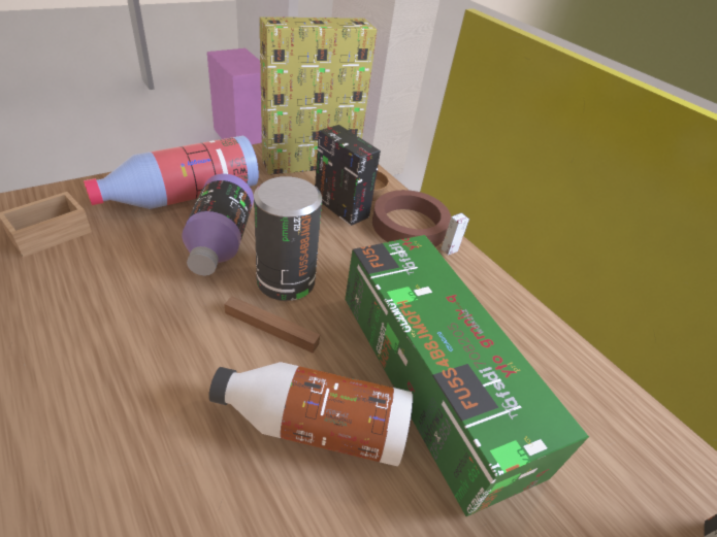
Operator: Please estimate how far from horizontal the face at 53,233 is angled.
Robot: 90 degrees
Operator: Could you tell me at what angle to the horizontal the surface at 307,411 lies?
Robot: 39 degrees
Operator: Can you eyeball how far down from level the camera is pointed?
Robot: 42 degrees
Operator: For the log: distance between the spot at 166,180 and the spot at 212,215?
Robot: 4.3 inches
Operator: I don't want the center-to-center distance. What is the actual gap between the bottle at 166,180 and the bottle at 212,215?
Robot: 0.5 inches
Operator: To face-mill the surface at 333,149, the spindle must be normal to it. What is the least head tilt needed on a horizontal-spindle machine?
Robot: 0 degrees
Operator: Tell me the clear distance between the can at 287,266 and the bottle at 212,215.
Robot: 1.1 inches
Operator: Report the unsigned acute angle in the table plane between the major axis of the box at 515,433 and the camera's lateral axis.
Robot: 66 degrees
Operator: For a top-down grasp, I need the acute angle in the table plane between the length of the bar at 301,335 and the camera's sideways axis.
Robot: 24 degrees
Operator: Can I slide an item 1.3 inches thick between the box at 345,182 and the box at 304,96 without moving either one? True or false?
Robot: True
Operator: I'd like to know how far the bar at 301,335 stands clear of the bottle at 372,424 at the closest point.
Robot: 1.9 inches
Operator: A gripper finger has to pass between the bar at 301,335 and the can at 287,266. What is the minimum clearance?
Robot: 1.0 inches
